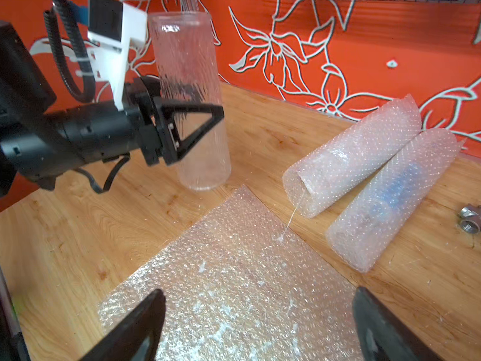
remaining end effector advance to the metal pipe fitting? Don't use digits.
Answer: Two hundred twenty-six millimetres.
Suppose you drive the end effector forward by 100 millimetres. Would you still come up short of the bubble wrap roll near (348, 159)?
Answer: Yes.
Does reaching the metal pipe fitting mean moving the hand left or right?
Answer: Right.
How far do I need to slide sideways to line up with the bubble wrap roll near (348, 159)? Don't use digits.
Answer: Right: one hundred fifty-five millimetres.
